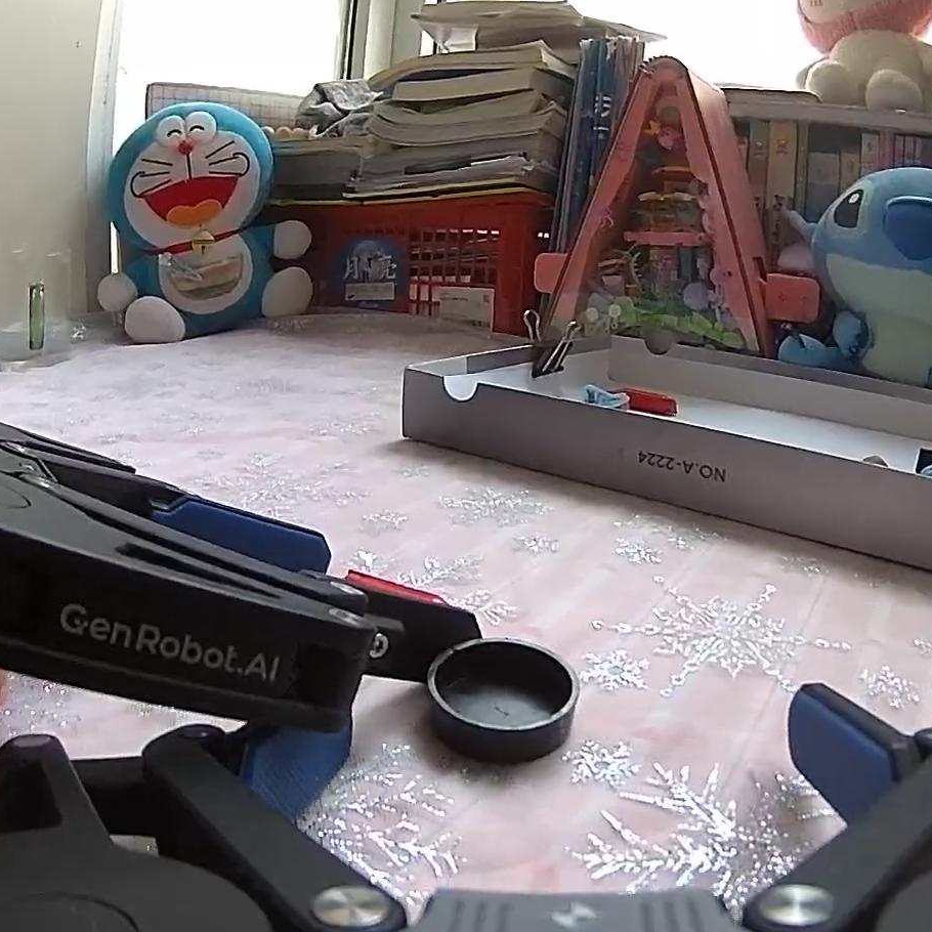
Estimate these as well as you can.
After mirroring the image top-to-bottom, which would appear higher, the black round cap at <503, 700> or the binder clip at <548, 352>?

the black round cap

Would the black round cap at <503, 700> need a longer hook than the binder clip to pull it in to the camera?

no

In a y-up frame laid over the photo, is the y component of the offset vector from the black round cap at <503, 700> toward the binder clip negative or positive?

positive

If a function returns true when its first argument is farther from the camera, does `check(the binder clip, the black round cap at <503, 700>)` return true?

yes

